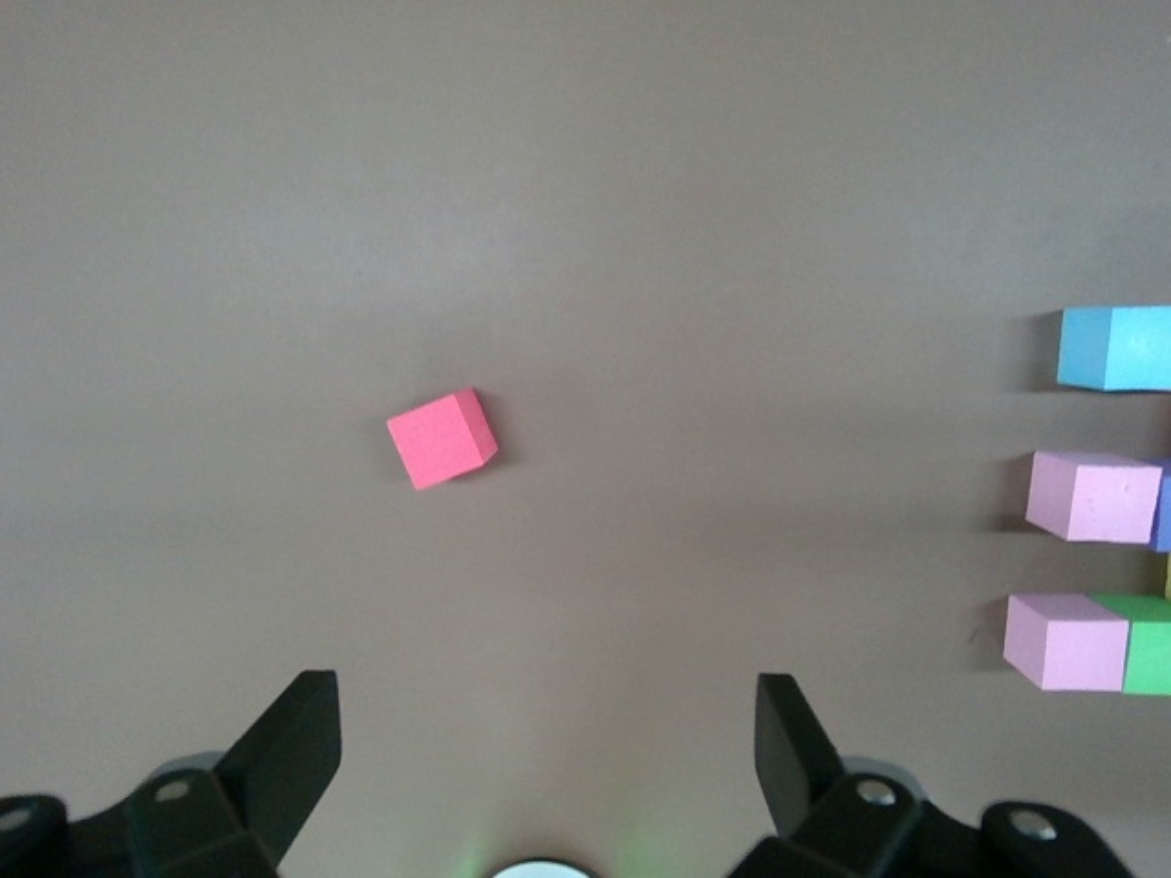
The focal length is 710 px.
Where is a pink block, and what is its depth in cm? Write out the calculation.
Pixel: (445, 439)
Opposite edges: (401, 456), (486, 421)
Span in the image = √((486 - 401)² + (456 - 421)²) = 92 px
Actual span ≈ 7.4 cm
Distance from the camera = focal length × actual span / span in the image = 710 × 7.4 / 92 = 57.1 cm
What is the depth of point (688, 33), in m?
0.550
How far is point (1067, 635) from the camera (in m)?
0.557
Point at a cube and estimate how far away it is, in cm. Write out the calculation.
Pixel: (1117, 348)
Opposite edges: (1114, 308), (1114, 390)
Span in the image = 390 - 308 = 82 px
Actual span ≈ 6.0 cm
Distance from the camera = focal length × actual span / span in the image = 710 × 6.0 / 82 = 52.0 cm
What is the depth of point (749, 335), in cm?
58.8
